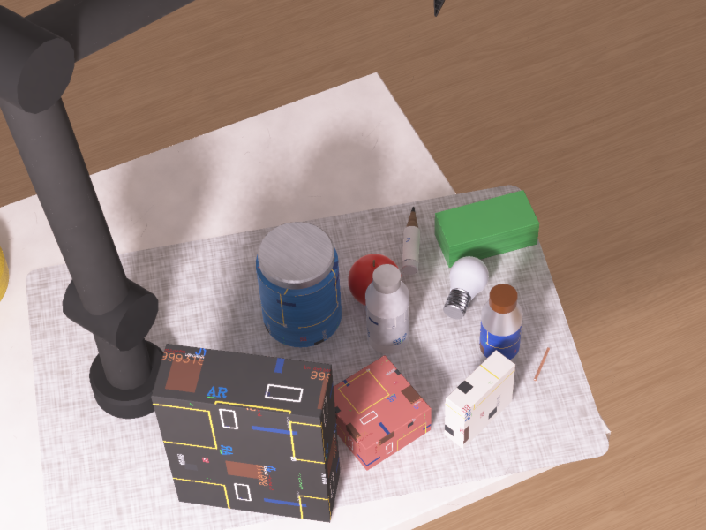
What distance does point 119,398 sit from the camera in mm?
1637

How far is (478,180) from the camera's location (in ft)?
8.641

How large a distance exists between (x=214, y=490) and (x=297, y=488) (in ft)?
0.307

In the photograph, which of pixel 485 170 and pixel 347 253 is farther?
pixel 485 170

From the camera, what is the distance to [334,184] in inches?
72.85

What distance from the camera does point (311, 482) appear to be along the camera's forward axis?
151.5 centimetres

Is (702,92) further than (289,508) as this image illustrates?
Yes

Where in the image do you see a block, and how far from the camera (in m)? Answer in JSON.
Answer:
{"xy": [486, 228], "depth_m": 1.750}

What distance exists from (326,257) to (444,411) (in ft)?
0.695

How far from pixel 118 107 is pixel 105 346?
4.106ft

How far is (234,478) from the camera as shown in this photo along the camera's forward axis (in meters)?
1.535

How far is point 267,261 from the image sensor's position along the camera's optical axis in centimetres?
162.6

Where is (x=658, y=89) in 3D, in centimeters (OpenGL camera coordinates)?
(55.2, 31.6, -274.6)

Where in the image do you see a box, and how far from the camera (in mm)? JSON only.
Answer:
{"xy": [479, 399], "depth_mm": 1576}

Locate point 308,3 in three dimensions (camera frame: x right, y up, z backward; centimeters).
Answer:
(-8.5, 50.0, -290.7)

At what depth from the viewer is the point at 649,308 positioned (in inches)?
96.98

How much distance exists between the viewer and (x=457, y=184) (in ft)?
8.631

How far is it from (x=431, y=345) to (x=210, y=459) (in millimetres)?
318
